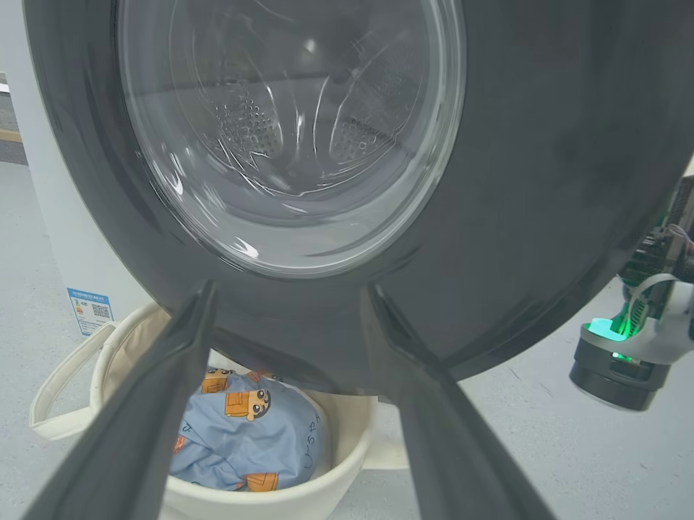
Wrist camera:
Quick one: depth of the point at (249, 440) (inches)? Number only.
13.8

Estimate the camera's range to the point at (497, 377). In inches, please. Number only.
29.8

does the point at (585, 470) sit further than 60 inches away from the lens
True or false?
false

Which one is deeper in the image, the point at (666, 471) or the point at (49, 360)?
point at (666, 471)

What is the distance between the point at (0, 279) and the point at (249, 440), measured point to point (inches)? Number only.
27.1

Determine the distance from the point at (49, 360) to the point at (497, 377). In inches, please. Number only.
32.3

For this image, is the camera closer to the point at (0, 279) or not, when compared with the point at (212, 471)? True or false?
false

